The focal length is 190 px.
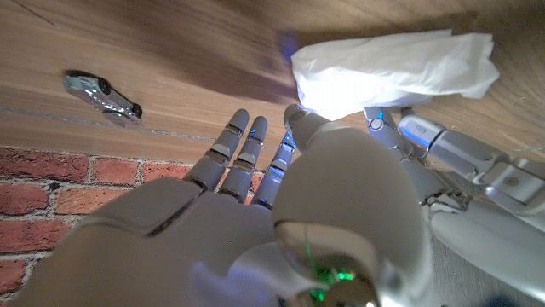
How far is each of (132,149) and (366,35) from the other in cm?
46.7

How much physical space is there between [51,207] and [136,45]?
518 mm

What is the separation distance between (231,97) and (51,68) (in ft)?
0.462

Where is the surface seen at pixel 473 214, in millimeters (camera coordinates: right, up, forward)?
(127, -32, 122)

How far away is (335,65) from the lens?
0.388 feet

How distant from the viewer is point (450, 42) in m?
0.110

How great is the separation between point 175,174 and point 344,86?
20.51 inches

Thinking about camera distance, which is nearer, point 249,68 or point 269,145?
point 249,68

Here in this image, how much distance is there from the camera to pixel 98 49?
13.1 cm

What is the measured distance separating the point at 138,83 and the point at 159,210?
158 mm

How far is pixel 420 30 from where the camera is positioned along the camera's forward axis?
0.366 feet

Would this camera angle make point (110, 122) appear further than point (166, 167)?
No

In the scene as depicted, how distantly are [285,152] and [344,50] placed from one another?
0.235 ft

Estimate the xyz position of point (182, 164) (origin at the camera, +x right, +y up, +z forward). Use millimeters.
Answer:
(-266, -11, 540)

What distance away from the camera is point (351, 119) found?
0.231 meters

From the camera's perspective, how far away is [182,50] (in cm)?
13.1

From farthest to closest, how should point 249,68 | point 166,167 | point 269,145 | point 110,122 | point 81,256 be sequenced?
point 166,167 → point 269,145 → point 110,122 → point 249,68 → point 81,256

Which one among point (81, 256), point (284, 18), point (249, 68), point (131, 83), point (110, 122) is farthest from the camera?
point (110, 122)

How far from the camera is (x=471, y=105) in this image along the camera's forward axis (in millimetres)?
197

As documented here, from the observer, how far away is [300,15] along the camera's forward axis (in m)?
0.105

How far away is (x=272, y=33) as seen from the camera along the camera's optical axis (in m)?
0.116

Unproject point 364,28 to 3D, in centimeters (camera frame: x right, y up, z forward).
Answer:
(5.2, 7.2, 11.2)
